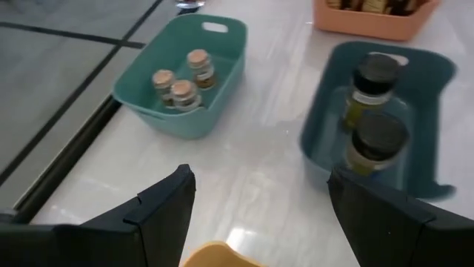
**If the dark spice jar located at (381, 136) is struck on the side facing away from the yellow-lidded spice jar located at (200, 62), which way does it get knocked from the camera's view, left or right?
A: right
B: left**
B

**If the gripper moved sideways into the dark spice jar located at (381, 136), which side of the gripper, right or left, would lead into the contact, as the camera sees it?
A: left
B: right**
B

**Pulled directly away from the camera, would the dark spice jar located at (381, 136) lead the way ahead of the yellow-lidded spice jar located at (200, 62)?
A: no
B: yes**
A

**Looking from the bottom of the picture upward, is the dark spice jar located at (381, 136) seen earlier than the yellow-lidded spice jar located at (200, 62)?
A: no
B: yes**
B

